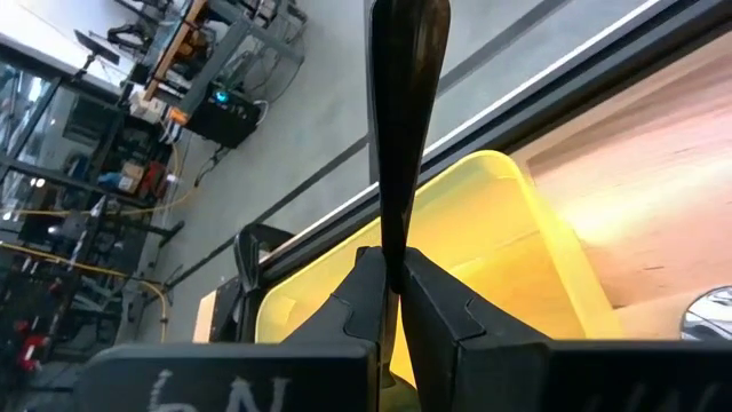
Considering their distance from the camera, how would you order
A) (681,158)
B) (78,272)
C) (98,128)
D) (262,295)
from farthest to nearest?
(98,128), (78,272), (262,295), (681,158)

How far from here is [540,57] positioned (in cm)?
124.8

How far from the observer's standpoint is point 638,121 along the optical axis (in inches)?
6.70

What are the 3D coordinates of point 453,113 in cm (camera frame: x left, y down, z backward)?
(-35.5, -35.6, -147.3)

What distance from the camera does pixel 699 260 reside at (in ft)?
0.45

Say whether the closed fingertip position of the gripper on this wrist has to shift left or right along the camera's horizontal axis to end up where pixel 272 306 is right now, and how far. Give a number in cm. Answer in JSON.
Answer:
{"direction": "left", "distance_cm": 6.9}

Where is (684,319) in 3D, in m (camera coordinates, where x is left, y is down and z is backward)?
(-0.110, 0.040, -0.126)

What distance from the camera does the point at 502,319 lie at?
0.218ft

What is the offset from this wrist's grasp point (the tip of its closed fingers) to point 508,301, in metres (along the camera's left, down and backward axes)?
(-0.063, 0.031, -0.079)

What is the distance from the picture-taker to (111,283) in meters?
3.84

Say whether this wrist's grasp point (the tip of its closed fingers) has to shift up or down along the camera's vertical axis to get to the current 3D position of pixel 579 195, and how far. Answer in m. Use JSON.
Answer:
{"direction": "up", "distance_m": 0.023}

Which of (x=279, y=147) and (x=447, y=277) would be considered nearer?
(x=447, y=277)

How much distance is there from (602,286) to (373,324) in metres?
0.14

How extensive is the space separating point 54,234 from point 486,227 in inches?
168.92

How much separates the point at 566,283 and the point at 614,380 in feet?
0.27

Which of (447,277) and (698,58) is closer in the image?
(447,277)

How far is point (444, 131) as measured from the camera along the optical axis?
147.7 centimetres

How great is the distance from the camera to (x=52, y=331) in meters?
2.88

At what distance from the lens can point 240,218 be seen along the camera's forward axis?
9.133 feet

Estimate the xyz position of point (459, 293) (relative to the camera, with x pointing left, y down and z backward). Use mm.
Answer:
(-20, 19, -77)

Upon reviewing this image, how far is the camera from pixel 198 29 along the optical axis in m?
2.95

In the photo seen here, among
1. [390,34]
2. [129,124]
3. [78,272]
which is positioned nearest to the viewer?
[390,34]

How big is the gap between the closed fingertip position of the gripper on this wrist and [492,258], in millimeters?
111

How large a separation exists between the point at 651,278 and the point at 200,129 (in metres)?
3.51

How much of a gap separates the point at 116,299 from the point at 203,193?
4.858 feet

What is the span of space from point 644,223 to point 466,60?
152.4cm

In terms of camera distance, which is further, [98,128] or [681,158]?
[98,128]
